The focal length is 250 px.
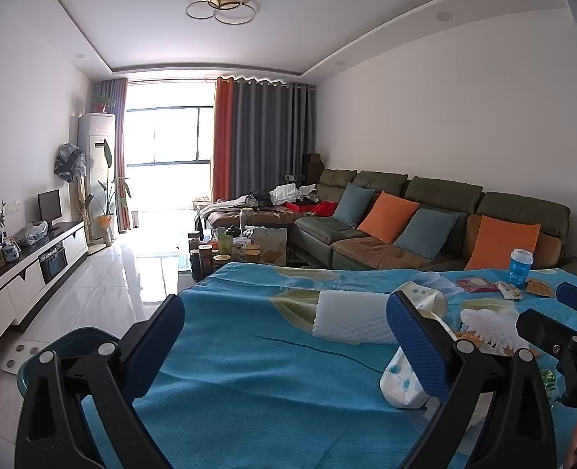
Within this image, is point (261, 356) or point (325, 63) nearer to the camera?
point (261, 356)

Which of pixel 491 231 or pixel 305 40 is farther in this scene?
pixel 305 40

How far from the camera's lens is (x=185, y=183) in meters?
3.609

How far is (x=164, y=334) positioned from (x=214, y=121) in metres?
3.554

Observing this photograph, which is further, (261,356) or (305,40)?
(305,40)

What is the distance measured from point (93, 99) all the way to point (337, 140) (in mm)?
3446

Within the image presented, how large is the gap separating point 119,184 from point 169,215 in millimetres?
1025

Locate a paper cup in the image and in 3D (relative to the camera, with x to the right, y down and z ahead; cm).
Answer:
(425, 296), at (18.4, 8.5, 29.6)

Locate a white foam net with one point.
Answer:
(486, 324)

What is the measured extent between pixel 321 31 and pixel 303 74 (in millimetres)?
1144

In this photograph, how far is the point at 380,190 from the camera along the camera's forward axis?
2117mm

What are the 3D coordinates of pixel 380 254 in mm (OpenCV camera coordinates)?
(570, 127, 1478)

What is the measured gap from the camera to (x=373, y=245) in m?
1.650

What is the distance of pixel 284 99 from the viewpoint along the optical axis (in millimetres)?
3344

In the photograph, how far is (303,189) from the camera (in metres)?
3.034

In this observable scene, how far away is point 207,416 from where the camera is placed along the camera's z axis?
153mm

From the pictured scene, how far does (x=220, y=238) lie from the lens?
124.4 centimetres

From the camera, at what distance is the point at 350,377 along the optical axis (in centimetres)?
21.1

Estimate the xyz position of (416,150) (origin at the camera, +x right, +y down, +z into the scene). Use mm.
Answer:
(1122, -722, 1903)

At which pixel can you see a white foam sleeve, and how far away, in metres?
(349, 322), 0.273 metres
